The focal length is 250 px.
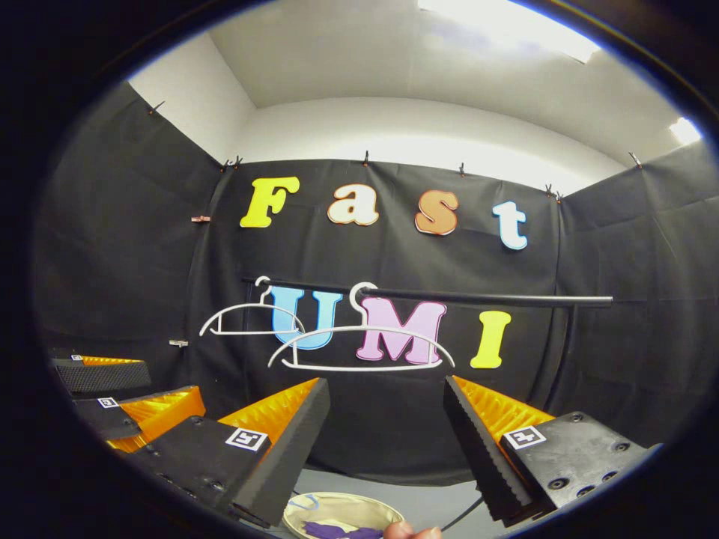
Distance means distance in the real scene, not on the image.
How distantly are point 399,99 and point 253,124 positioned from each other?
1.258 meters

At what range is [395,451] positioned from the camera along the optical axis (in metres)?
0.800

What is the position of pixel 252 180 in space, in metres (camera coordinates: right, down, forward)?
(-0.577, -0.535, 1.111)

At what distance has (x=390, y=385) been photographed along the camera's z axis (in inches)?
34.72

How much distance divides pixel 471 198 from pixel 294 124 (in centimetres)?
149.6

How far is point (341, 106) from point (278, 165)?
1057 mm

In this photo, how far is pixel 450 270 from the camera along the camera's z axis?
969mm

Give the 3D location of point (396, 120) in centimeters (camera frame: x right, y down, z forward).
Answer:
(24.9, -131.2, 150.8)

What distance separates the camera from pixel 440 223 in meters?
1.003

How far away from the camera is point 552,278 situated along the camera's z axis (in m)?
0.937

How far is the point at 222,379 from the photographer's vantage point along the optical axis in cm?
96.9

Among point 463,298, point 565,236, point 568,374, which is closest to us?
point 463,298

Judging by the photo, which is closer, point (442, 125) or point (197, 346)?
point (197, 346)

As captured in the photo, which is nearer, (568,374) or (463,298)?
(463,298)

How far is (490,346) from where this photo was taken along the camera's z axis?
90.3 centimetres

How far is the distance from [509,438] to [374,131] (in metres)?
1.892

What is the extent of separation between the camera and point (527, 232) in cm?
97.9
